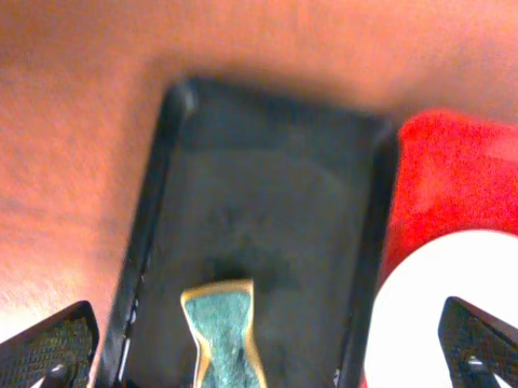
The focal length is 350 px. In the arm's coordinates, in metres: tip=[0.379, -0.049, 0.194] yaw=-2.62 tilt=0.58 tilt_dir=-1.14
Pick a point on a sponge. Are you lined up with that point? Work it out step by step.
Sponge: at (216, 303)
Where the gripper would land: (255, 264)
Error right in the image ~ -0.029 m
Error up in the image ~ -0.027 m
Image right, in the arm's axes = (cos(yaw), sin(yaw)) = (cos(-2.62), sin(-2.62)) = (-0.867, -0.498)
Image up, in the arm's axes = (-sin(yaw), cos(yaw)) = (0.498, -0.867)
Move = error right * image right + error up * image up = -0.029 * (-0.867, -0.498) + (-0.027) * (0.498, -0.867) = (0.012, 0.038) m
New position = tip + move = (0.379, -0.049) + (0.012, 0.038) = (0.391, -0.011) m
Distance to move = sqrt(0.012**2 + 0.038**2) = 0.040 m
Lined up (within 0.02 m)? 0.040 >= 0.02, so no
